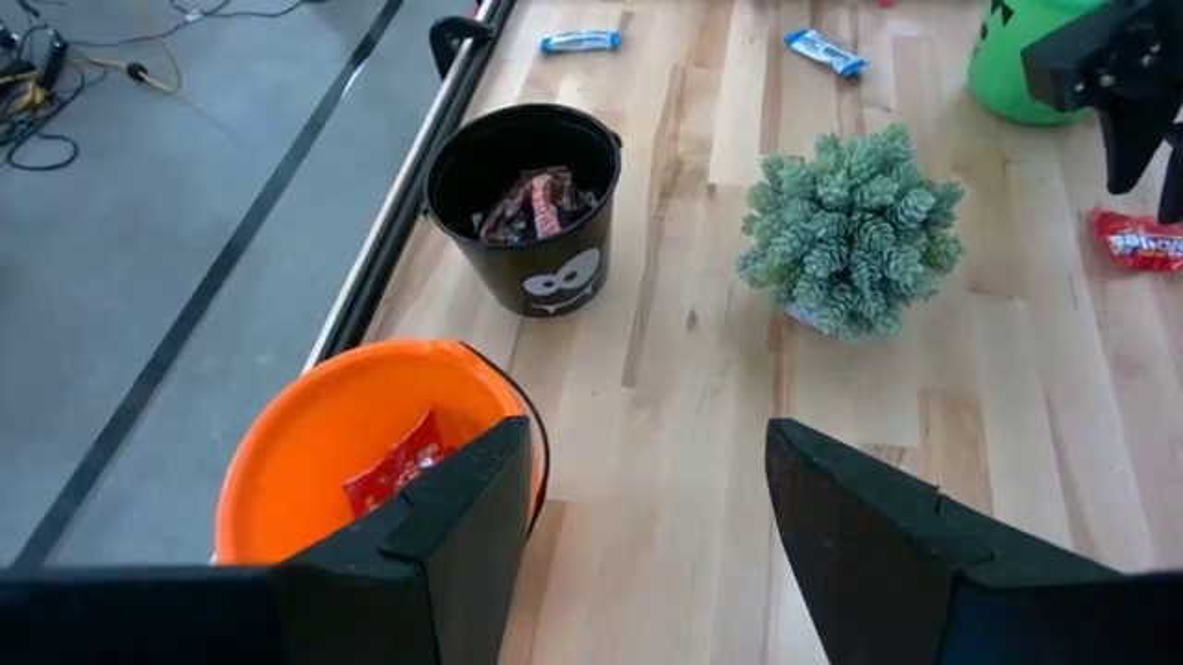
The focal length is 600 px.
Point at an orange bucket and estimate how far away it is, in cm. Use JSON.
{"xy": [346, 409], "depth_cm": 36.6}
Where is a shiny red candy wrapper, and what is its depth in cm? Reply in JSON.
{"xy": [1143, 242], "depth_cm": 47.0}
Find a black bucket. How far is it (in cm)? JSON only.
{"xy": [544, 276], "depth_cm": 44.4}
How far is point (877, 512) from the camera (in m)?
0.07
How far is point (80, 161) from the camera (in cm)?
208.4
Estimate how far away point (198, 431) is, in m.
1.47
